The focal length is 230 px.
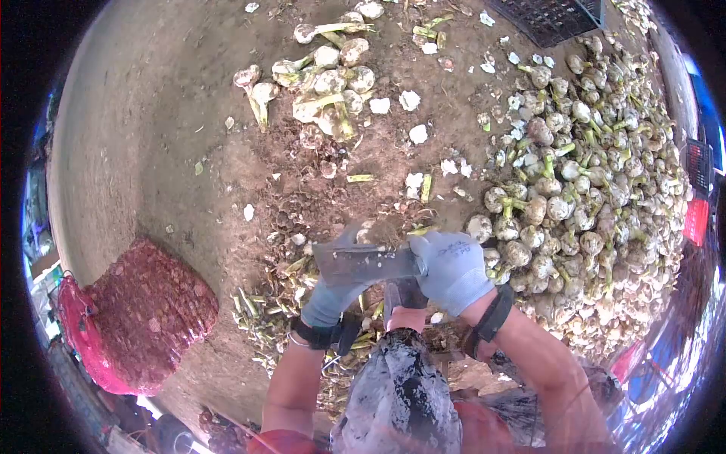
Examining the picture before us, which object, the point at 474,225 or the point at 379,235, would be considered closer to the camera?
the point at 379,235

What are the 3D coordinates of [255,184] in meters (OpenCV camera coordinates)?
(-0.264, -0.104, 0.441)

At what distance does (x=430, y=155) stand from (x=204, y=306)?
0.671m

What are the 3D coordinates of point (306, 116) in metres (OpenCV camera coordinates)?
(-0.133, -0.210, 0.369)

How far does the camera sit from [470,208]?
0.487m

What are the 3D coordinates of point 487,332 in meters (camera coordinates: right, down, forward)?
(0.131, 0.122, 0.245)

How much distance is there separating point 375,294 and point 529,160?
480 mm

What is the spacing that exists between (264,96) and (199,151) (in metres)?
0.213

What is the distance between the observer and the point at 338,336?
0.330 metres

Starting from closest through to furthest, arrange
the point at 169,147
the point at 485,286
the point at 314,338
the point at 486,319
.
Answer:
the point at 486,319
the point at 485,286
the point at 314,338
the point at 169,147

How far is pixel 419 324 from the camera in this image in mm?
441

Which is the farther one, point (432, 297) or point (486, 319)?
point (432, 297)

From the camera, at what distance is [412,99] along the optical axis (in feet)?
1.277

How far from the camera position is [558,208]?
1.186ft

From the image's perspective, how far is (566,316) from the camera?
1.501 feet

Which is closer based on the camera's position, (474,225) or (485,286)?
(485,286)

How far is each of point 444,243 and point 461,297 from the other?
0.230 ft

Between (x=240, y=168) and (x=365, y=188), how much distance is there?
276 mm

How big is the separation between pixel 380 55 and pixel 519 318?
50.7 centimetres

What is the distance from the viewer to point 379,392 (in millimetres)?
202

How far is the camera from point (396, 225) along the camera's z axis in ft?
1.608

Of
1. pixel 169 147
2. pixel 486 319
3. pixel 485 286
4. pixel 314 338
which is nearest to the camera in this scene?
pixel 486 319

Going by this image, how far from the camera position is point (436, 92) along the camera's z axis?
1.292 feet
